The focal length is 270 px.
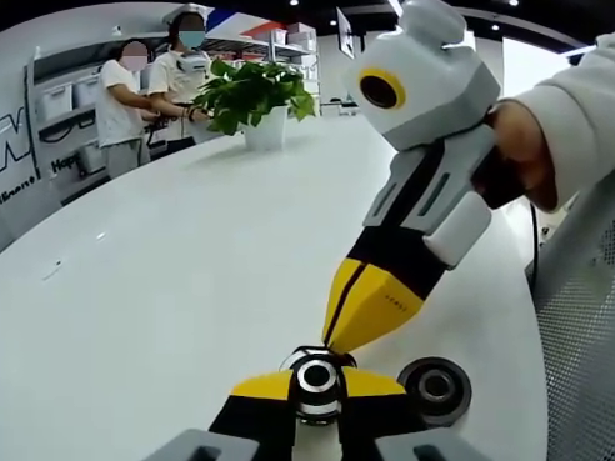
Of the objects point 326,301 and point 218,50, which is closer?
point 326,301

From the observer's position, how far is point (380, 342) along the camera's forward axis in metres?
0.154

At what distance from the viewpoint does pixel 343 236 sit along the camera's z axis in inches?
10.79

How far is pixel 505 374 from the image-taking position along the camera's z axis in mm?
111

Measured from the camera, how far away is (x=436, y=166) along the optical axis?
12.8cm

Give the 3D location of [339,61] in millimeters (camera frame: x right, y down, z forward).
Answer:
(543, -3282, 4345)

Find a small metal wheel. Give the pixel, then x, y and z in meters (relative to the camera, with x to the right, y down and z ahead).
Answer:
[316,376], at (0.004, 0.070, 0.114)

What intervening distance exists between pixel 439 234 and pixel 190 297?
0.201 meters

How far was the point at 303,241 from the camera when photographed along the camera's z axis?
27.4 cm

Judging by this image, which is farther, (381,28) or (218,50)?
(381,28)

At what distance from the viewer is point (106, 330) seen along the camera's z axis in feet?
0.578

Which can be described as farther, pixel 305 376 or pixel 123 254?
pixel 123 254

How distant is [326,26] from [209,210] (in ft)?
18.128

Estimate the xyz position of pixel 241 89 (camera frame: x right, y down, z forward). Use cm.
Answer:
(-18.8, -39.5, 64.9)

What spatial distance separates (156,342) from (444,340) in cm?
20.8

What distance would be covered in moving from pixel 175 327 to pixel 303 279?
0.114 meters

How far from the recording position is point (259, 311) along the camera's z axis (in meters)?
0.190

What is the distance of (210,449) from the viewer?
1.86 inches
